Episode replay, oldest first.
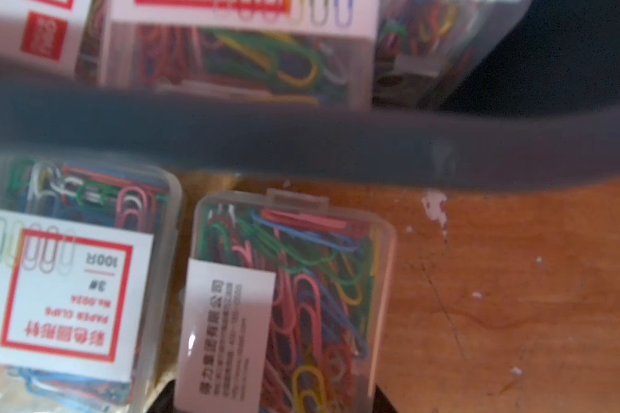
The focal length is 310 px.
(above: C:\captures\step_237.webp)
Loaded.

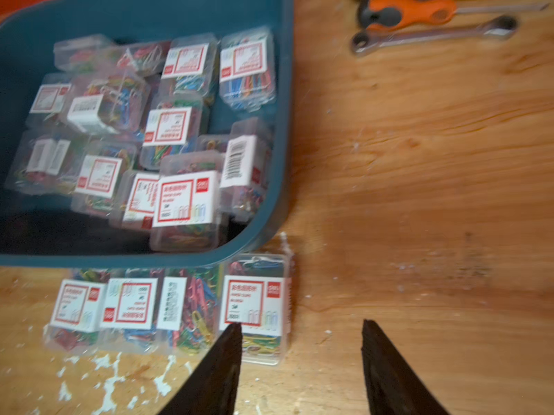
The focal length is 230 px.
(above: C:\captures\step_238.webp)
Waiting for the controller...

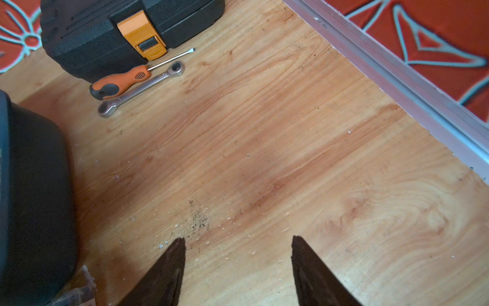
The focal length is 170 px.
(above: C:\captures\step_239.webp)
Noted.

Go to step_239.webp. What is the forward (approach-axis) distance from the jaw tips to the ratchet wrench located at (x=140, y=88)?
7.6 inches forward.
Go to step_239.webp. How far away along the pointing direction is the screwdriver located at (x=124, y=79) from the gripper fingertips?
It's 7.6 inches.
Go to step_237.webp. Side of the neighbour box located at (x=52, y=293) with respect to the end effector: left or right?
Left, I think.
